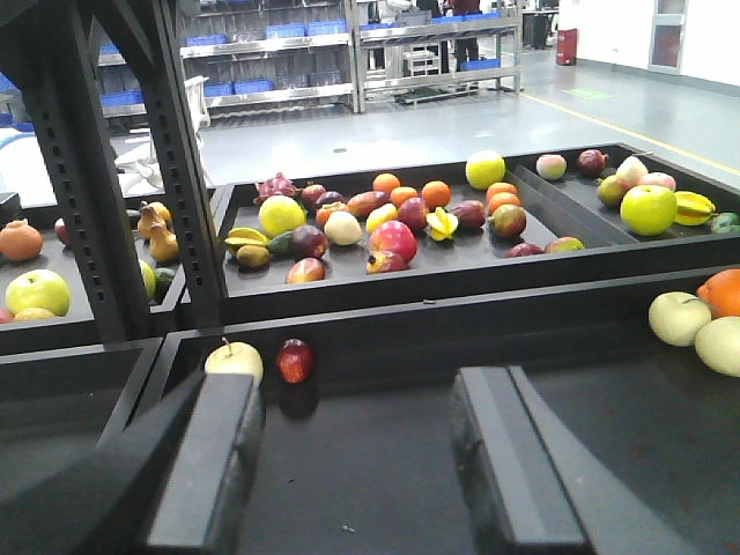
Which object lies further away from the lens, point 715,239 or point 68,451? point 715,239
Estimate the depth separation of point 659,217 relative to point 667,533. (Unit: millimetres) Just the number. 1128
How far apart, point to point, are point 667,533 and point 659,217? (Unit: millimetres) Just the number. 1280
